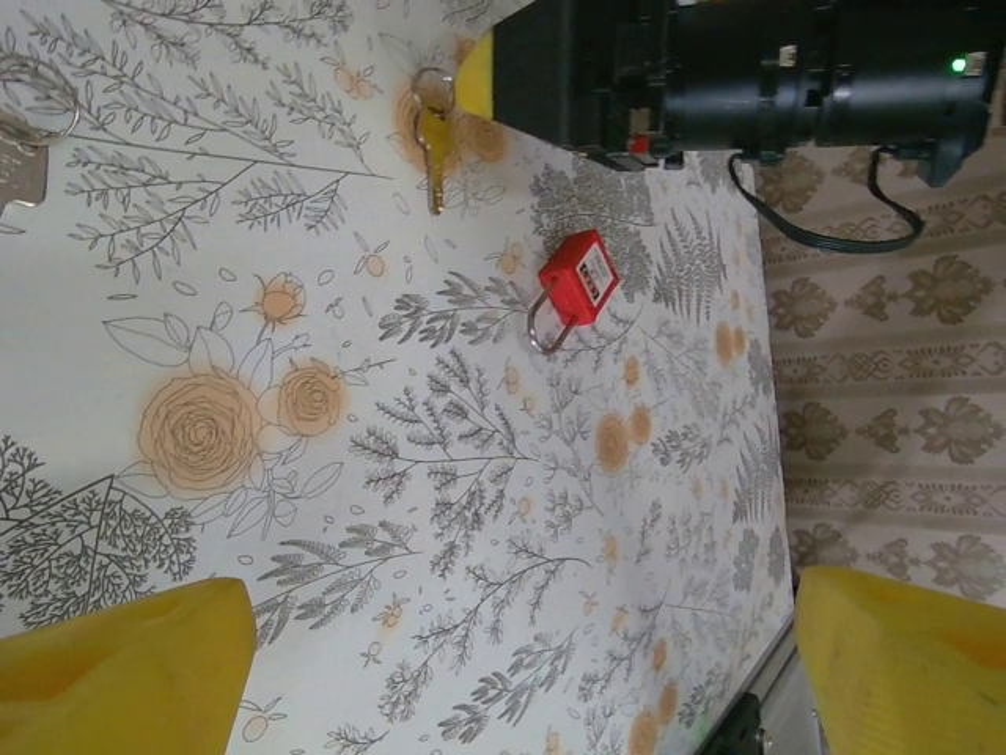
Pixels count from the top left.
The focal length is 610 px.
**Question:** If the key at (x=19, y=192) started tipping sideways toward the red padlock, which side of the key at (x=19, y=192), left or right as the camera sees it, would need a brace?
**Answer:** right

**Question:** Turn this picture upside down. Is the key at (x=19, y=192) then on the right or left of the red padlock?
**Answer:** right

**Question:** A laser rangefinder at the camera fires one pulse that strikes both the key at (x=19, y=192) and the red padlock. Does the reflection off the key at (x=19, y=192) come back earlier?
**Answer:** yes

